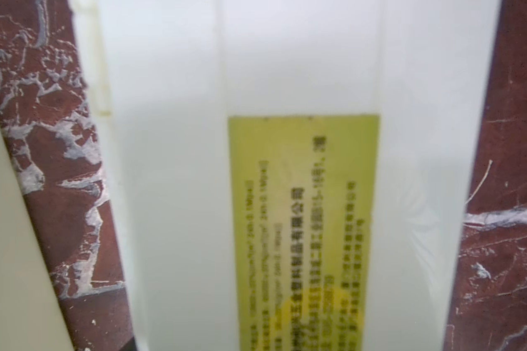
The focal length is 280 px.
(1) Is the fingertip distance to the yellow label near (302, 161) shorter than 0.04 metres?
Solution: Nope.
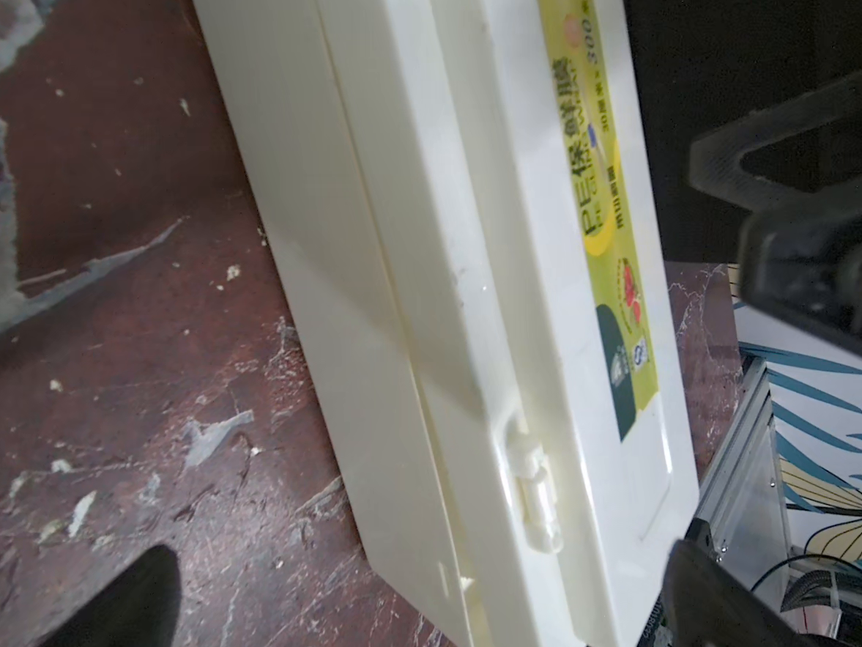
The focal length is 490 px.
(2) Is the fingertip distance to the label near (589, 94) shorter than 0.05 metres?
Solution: Nope.
